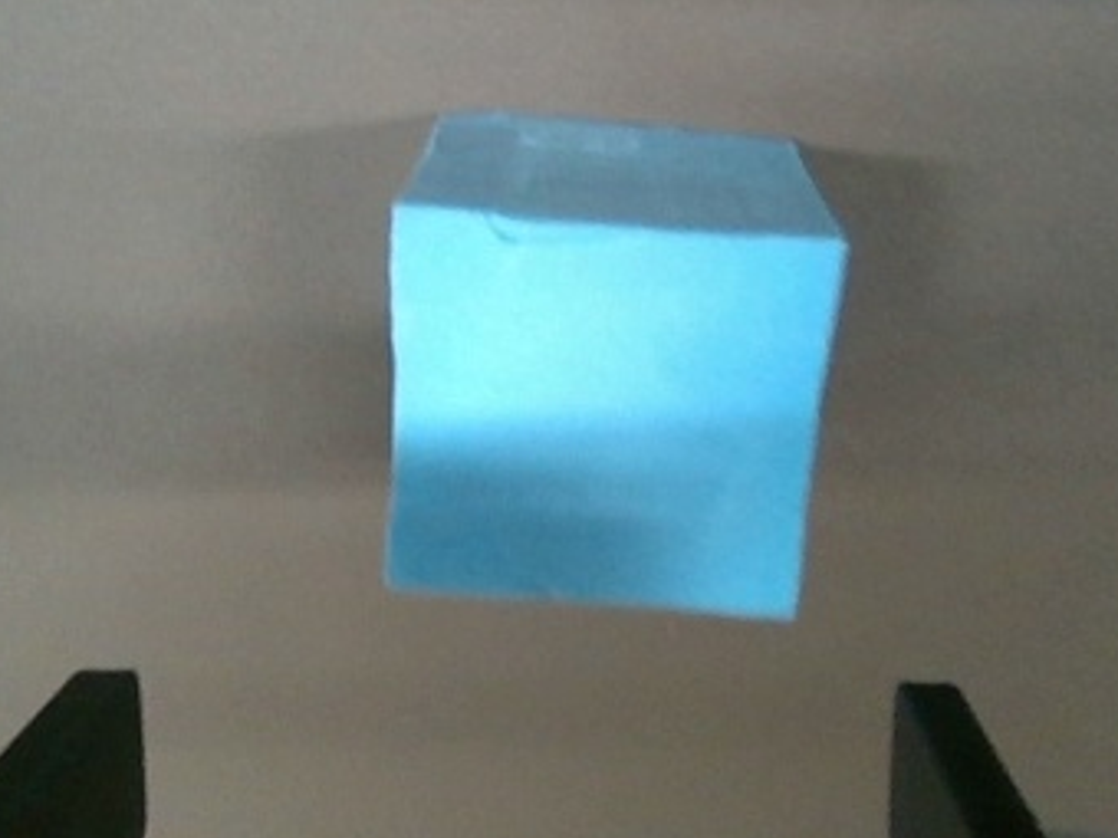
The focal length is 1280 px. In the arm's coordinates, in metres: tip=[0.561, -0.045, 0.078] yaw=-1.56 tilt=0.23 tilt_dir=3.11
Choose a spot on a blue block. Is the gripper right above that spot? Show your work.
Blue block: pixel (613, 290)
Where the gripper would land: (547, 468)
Error right in the image ≈ 0.013 m
Error up in the image ≈ 0.057 m
Image right, in the arm's axes = (cos(yaw), sin(yaw)) = (cos(-1.56), sin(-1.56)) = (0.011, -1.000)
Image up, in the arm's axes = (-sin(yaw), cos(yaw)) = (1.000, 0.011)
Move = error right × image right + error up × image up = 0.013 × (0.011, -1.000) + 0.057 × (1.000, 0.011) = (0.057, -0.012) m
Goal = tip + move = (0.561, -0.045) + (0.057, -0.012) = (0.618, -0.057) m
Length of the move = √(0.057² + (-0.012)²) = 0.058 m
Lined up (within 0.02 m)? 0.058 ≥ 0.02, so no
